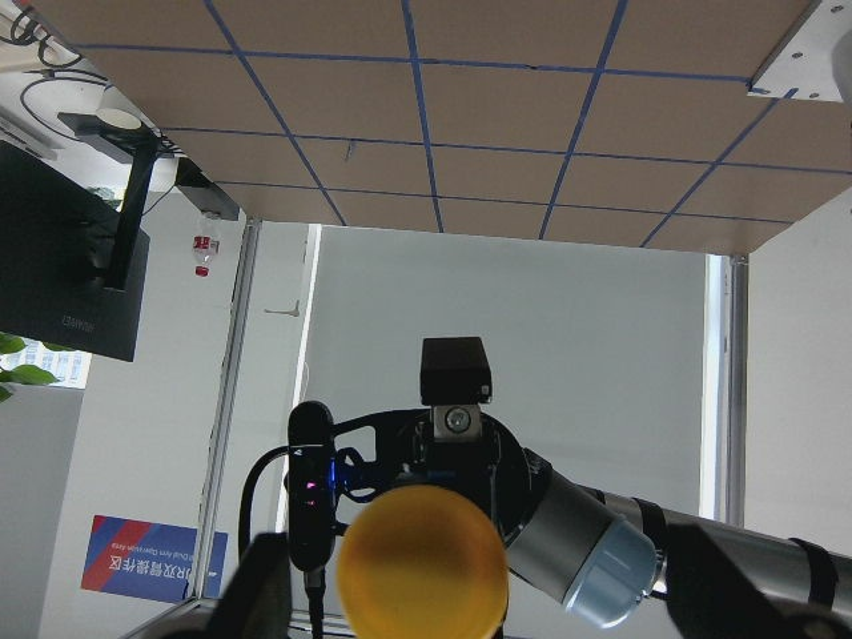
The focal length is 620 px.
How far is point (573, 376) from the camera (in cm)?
249.2
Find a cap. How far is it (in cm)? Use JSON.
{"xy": [421, 565], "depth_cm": 17.6}
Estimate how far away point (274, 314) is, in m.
2.644
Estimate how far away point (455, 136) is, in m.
1.014
